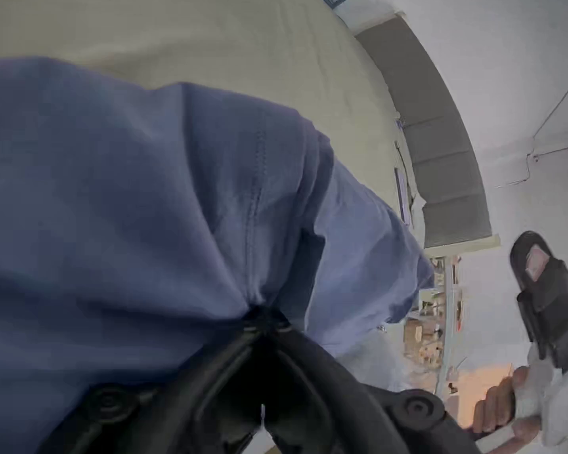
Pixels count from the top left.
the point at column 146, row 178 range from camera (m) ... 0.068
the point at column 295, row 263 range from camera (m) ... 0.108
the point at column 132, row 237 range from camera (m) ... 0.068
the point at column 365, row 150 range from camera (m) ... 0.331
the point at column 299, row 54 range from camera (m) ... 0.195
